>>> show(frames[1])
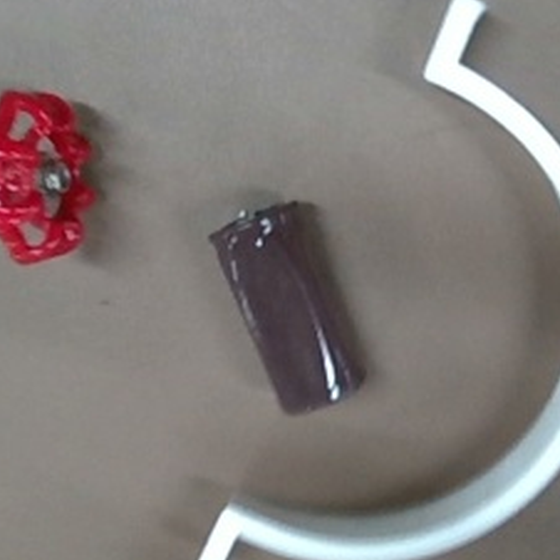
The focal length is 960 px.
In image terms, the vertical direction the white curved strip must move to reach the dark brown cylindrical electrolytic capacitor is up.
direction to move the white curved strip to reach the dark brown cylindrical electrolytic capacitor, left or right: left
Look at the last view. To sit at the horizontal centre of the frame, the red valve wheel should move right.
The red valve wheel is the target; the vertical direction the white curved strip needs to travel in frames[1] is up.
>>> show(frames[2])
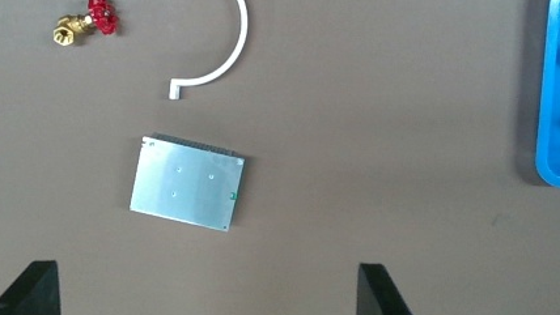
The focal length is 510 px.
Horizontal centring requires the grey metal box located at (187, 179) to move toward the right.
